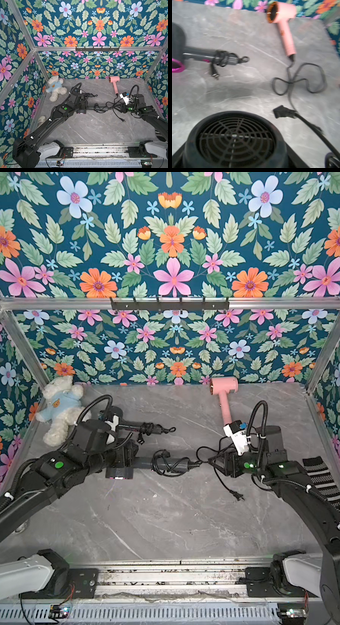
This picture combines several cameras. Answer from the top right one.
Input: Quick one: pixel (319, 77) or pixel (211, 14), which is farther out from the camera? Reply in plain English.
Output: In terms of distance to the camera, between pixel (211, 14) and pixel (319, 77) the larger belongs to pixel (319, 77).
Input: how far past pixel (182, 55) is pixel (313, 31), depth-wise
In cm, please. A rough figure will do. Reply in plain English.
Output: Pixel (313, 31) is farther from the camera than pixel (182, 55) by 40 centimeters.
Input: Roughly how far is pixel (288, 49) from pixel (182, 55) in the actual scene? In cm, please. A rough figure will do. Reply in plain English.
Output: Taking depth into account, pixel (288, 49) and pixel (182, 55) are 41 centimeters apart.
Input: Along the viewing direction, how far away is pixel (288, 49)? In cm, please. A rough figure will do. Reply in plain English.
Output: The distance from the camera to pixel (288, 49) is 45 centimeters.
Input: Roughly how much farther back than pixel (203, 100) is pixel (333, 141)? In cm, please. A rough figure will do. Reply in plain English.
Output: The offset in depth of pixel (333, 141) relative to pixel (203, 100) is 17 centimeters.
